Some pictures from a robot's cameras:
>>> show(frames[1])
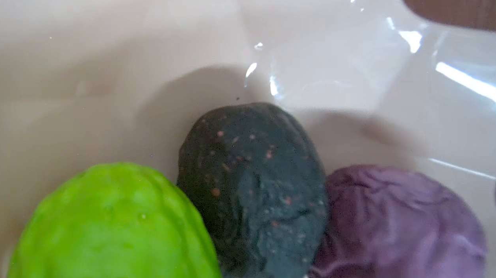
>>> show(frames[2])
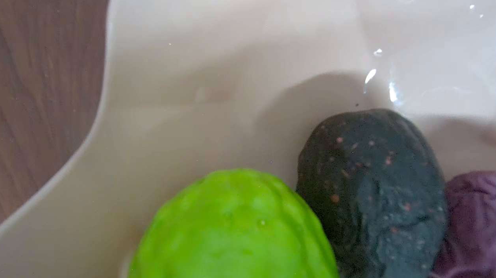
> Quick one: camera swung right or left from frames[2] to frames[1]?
right
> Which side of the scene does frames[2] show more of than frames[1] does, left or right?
left
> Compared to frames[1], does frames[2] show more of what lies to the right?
no
